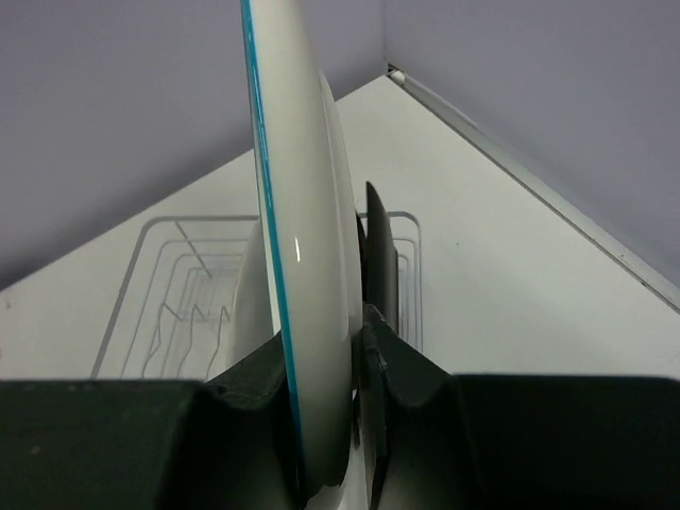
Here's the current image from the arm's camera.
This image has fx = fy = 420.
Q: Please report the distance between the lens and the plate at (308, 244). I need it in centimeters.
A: I'd say 8.2 centimeters.
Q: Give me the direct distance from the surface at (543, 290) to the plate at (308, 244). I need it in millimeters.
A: They're about 471 millimeters apart.
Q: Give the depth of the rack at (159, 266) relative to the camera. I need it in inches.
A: Its depth is about 22.5 inches.
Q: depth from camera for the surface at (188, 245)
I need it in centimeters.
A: Estimated at 58.6 centimeters.
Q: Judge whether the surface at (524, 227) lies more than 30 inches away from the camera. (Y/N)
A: N
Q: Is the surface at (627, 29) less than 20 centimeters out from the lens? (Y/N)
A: N
